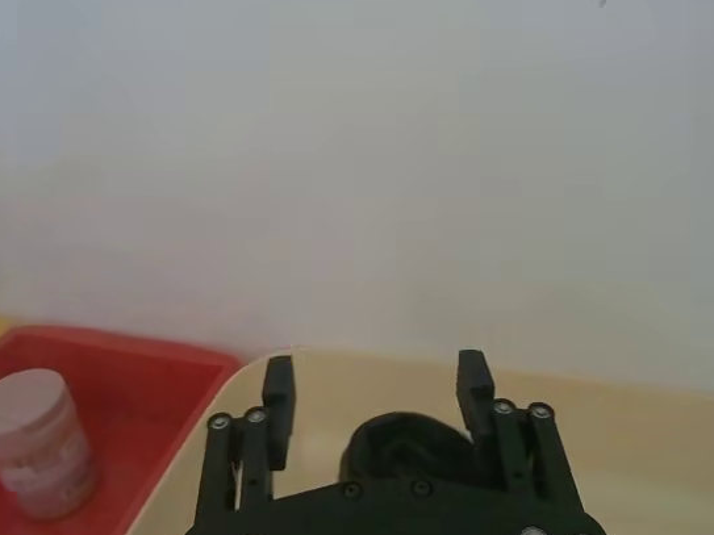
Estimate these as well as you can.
Hey, which is nearer the camera, pixel (257, 276) or pixel (562, 275)?
=> pixel (562, 275)
the depth at pixel (301, 293)? Give it in millimetres.
=> 328 millimeters
Distance of pixel (562, 275) relative to pixel (301, 293)? Give it in millimetres.
=> 154 millimeters
Compared with pixel (542, 384), is pixel (605, 66) farther from the camera?
=> no
Quick sanity check: pixel (643, 456) more than 170 millimeters out from the camera?
=> yes
I need the actual distance from pixel (643, 456) to pixel (357, 346), not the on-screen one. Give it in millimetres.
=> 189 millimeters
What is the distance between the camera and pixel (357, 346)? Give it in millimetres.
=> 339 millimeters
